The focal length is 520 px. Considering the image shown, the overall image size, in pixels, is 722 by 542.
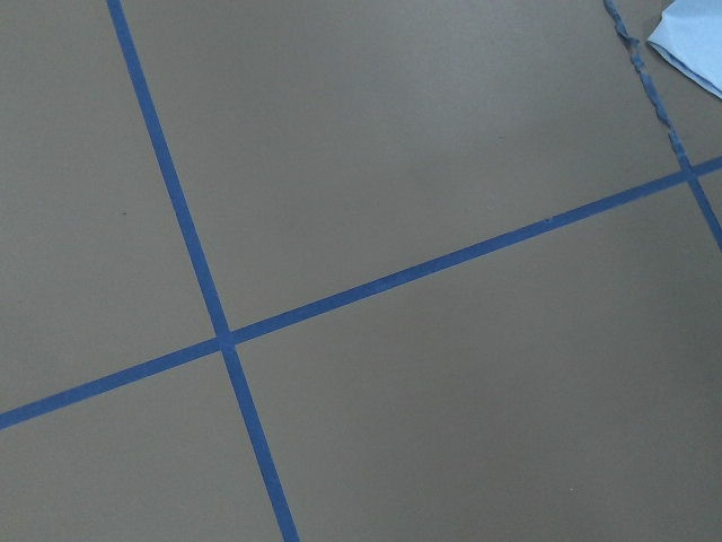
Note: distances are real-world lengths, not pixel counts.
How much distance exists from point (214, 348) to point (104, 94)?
213 mm

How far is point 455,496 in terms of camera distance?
37.6 centimetres

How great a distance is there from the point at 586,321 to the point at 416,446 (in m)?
0.163

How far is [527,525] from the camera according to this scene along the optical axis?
37.7 centimetres

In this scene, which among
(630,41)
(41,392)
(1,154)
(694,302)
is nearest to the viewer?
(41,392)

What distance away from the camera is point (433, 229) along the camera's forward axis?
40.8 cm

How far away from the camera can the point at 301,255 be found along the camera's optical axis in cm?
39.5

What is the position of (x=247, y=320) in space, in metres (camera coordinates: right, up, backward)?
(-0.083, -0.033, -0.382)

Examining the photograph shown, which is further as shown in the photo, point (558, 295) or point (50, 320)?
point (558, 295)

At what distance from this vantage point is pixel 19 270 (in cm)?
37.2

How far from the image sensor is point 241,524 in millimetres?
358

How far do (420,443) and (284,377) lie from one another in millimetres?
109

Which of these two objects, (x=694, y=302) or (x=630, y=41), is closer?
(x=694, y=302)

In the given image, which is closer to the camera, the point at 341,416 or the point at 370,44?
the point at 341,416

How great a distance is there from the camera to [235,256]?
1.277 ft

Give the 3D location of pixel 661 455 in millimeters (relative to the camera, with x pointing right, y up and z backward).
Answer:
(227, -137, -396)

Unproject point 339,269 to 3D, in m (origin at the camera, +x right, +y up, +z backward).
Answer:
(-0.017, 0.004, -0.395)

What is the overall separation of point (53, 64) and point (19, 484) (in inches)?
12.03

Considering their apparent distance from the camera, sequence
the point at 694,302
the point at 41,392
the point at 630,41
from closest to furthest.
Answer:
the point at 41,392 < the point at 694,302 < the point at 630,41

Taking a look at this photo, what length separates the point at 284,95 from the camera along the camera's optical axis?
16.34 inches

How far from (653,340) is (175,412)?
1.195ft

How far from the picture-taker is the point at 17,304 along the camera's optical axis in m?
0.368

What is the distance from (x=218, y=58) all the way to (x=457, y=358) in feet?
0.981
